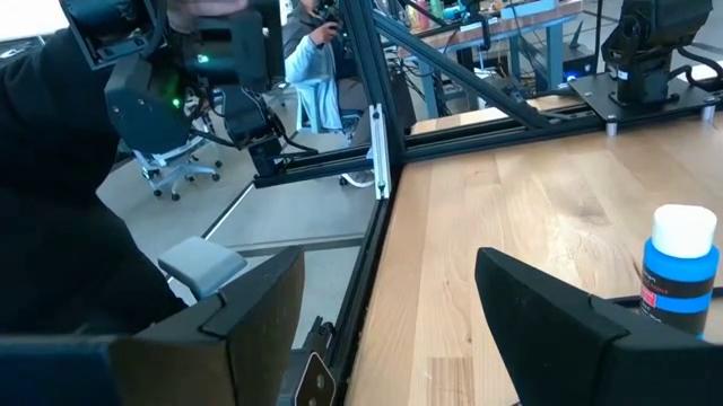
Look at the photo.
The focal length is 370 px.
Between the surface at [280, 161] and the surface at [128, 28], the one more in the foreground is the surface at [128, 28].
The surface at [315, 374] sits 25.5 cm from the camera.
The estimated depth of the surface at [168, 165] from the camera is 353.0 cm.
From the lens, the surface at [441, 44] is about 163.5 cm away.
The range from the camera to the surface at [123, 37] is 24.8 cm.
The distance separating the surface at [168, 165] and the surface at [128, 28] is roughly 369.8 cm.
